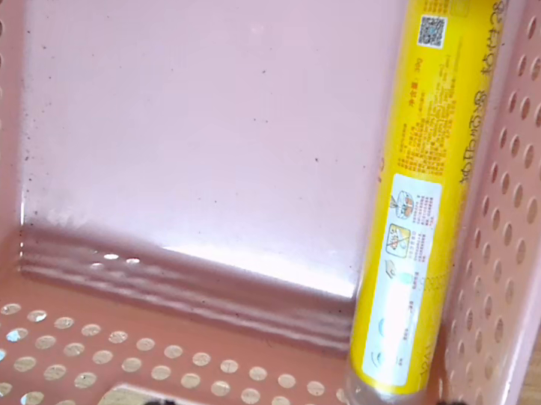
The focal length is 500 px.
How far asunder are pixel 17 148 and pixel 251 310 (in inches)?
5.80

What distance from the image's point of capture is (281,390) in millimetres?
255

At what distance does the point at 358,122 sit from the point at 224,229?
0.088m

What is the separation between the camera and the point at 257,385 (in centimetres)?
25.6

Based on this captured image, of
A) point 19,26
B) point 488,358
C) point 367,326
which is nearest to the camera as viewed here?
point 488,358

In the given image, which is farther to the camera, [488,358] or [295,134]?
[295,134]

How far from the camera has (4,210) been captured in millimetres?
282

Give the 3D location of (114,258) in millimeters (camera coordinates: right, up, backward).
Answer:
(-83, -27, -289)

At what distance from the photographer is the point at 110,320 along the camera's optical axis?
0.920 ft

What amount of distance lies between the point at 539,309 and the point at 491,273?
0.037 meters

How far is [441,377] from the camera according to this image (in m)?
0.243

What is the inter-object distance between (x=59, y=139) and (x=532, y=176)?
0.755 ft

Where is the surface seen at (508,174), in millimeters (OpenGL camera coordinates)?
(96, 11, -193)

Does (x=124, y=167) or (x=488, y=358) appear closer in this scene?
(x=488, y=358)

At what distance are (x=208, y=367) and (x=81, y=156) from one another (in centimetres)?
12.1

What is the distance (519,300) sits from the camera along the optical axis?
16.7cm

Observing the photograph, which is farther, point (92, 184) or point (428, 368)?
point (92, 184)

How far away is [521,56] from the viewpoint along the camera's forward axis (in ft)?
0.650

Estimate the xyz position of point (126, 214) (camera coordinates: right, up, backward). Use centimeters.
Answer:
(-7.6, -0.5, -28.0)

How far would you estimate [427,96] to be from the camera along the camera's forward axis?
192 mm

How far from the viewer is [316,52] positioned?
23.5 centimetres

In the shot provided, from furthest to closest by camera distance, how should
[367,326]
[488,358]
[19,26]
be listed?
[19,26] > [367,326] > [488,358]

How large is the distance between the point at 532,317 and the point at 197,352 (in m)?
0.165
